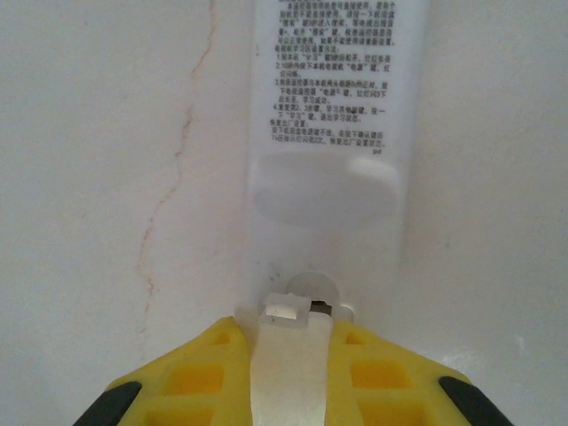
Input: Distance, the back-up white remote at <336, 89> to pixel <431, 27>? Answer in a sentence.
Output: The distance is about 0.038 metres.
Input: What is the true 3D distance from pixel <347, 225> to pixel <327, 297>? Tell me briefly.
Output: Close to 0.022 metres.
Input: Between pixel <347, 225> and pixel <12, 138>, what's closest to the camera? Tell me briefly.
Output: Closer: pixel <347, 225>
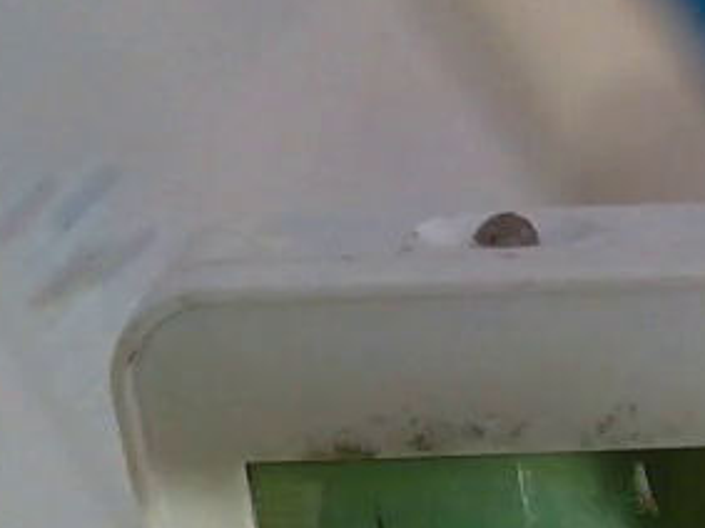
Input: Distance, pixel <135, 113> to pixel <148, 305>? Answer in a sentence.
Output: The distance is about 0.453 metres.
Input: What is the true 3D distance from the small dark bulb at <506, 230> to pixel <180, 452>? Tell me briefly.
Output: Close to 0.028 metres.
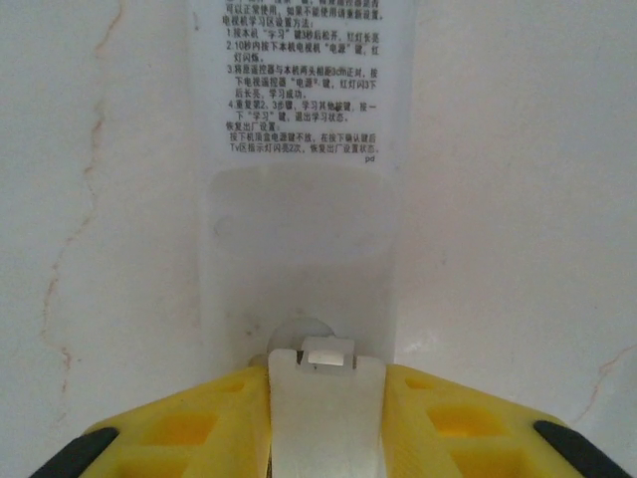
Input: Distance, the long white remote at <300, 199> to pixel <432, 387>? Answer in a sentence.
Output: The distance is about 0.047 metres.
Input: What is the true 3D distance from pixel <270, 464> to pixel <303, 169>? Tell me briefly.
Output: Close to 0.069 metres.
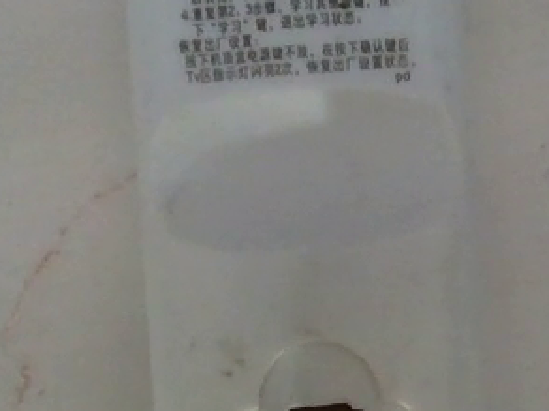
Input: Distance, pixel <166, 186> to pixel <510, 365>? Answer in a sentence.
Output: The distance is about 0.062 metres.
Input: What is the true 3D distance from pixel <217, 289> to pixel <123, 243>? Tell me briefly.
Output: Close to 0.026 metres.
